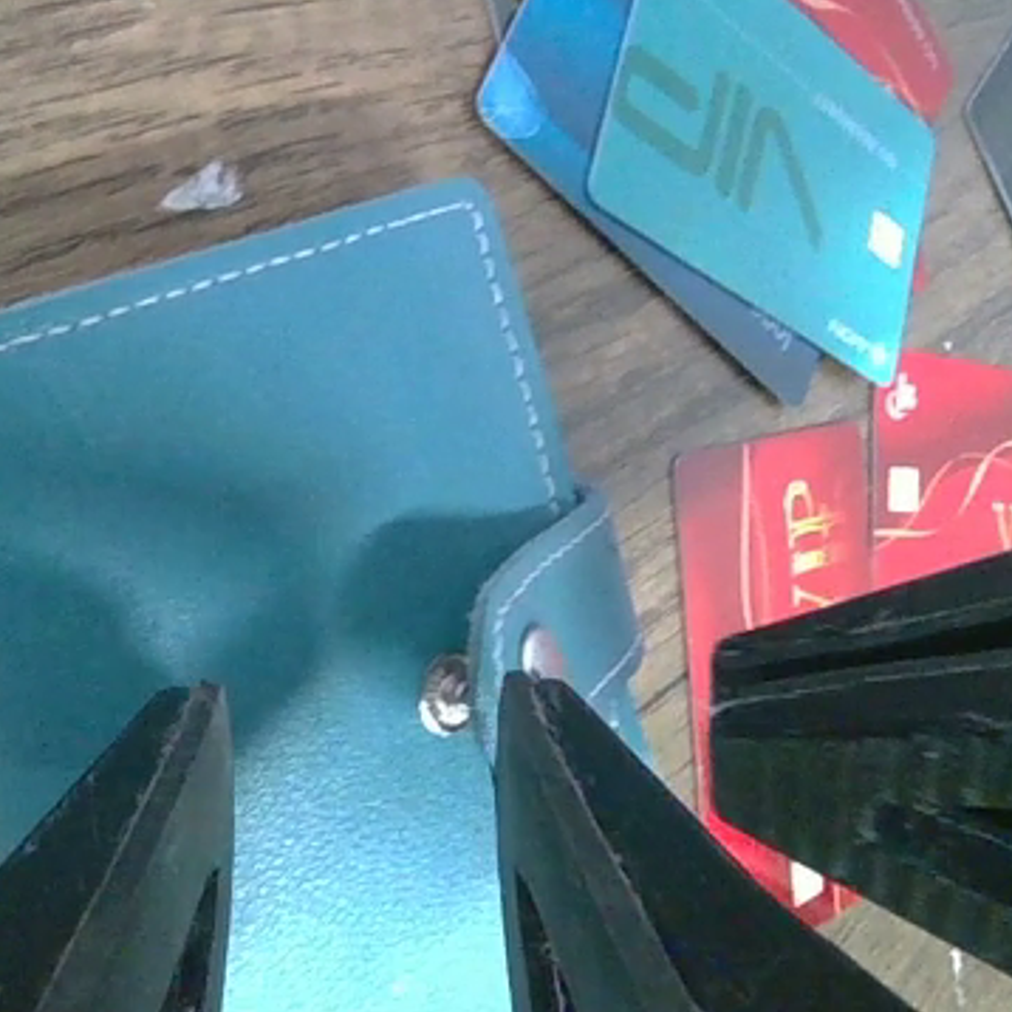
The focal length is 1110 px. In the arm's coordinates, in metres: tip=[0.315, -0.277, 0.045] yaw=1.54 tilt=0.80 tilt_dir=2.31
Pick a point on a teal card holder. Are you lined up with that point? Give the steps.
Teal card holder: pixel (255, 465)
Where the gripper would land if lowered straight down: (265, 713)
Error right in the image ≈ -0.002 m
Error up in the image ≈ 0.024 m
Image right, in the arm's axes = (cos(yaw), sin(yaw)) = (cos(1.54), sin(1.54)) = (0.031, 1.000)
Image up, in the arm's axes = (-sin(yaw), cos(yaw)) = (-1.000, 0.031)
Move = error right · image right + error up · image up = -0.002 · (0.031, 1.000) + 0.024 · (-1.000, 0.031) = (-0.024, -0.001) m
New position = tip + move = (0.315, -0.277) + (-0.024, -0.001) = (0.291, -0.278) m
Length of the move = √((-0.024)² + (-0.001)²) = 0.024 m
Lined up (within 0.02 m)? 0.024 ≥ 0.02, so no
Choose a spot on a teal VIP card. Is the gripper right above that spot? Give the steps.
Teal VIP card: pixel (753, 151)
Where the gripper would land if lowered straight down: (265, 713)
Error right in the image ≈ 0.103 m
Error up in the image ≈ 0.075 m
Image right, in the arm's axes = (cos(yaw), sin(yaw)) = (cos(1.54), sin(1.54)) = (0.031, 1.000)
Image up, in the arm's axes = (-sin(yaw), cos(yaw)) = (-1.000, 0.031)
Move = error right · image right + error up · image up = 0.103 · (0.031, 1.000) + 0.075 · (-1.000, 0.031) = (-0.072, 0.105) m
New position = tip + move = (0.315, -0.277) + (-0.072, 0.105) = (0.243, -0.172) m
Length of the move = √((-0.072)² + 0.105²) = 0.127 m
Lined up (within 0.02 m)? 0.127 ≥ 0.02, so no
